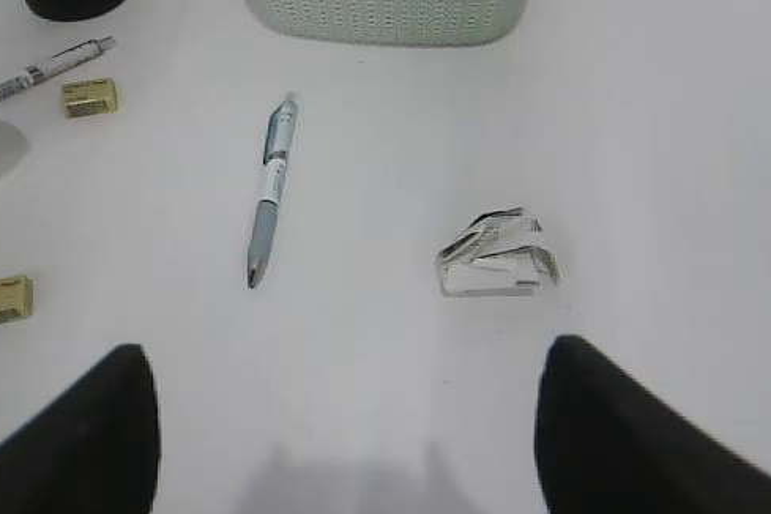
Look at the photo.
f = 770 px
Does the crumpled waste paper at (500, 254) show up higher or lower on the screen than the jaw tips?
Higher.
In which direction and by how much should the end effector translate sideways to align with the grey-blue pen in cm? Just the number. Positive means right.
-4.0
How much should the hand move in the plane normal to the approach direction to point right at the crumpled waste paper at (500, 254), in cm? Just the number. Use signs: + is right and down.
8.3, 10.3
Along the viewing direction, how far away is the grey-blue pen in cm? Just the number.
42.9
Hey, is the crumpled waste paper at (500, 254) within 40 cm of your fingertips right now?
Yes.
